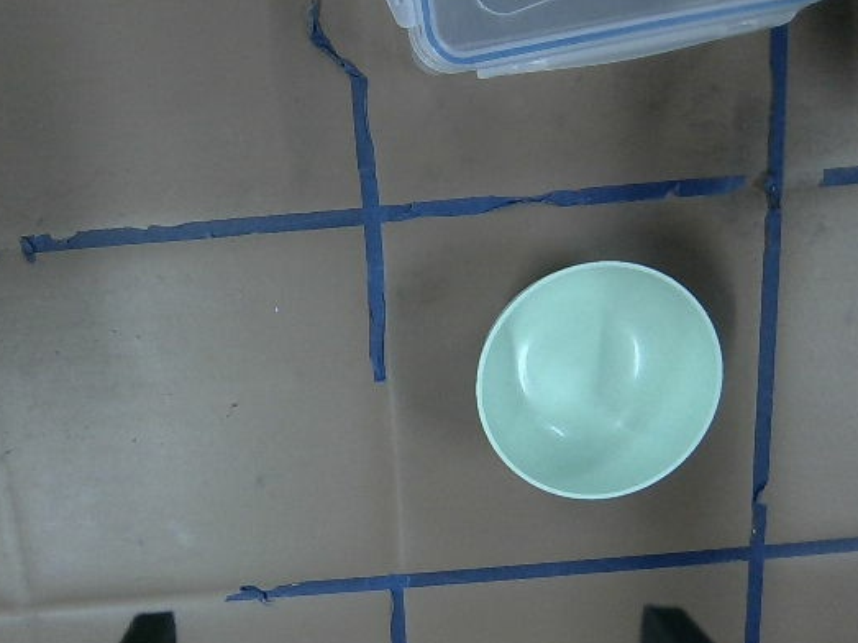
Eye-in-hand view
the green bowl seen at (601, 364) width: 0.131 metres
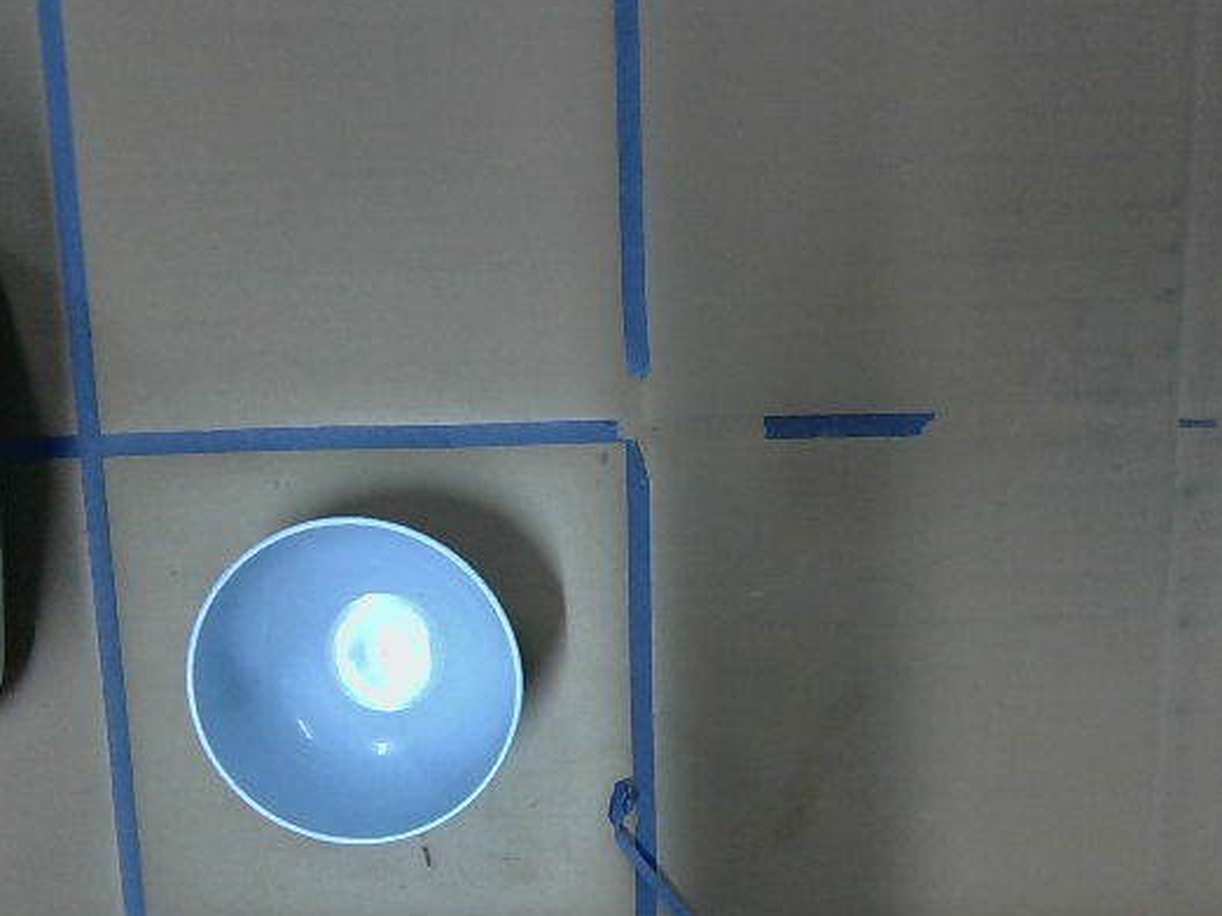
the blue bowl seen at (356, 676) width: 0.135 metres
